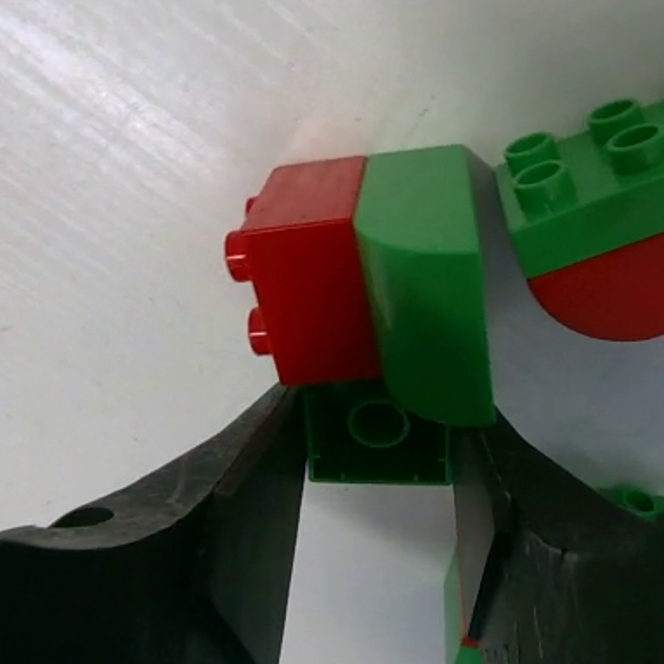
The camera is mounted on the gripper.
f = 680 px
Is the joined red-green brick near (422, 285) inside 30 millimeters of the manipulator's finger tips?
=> no
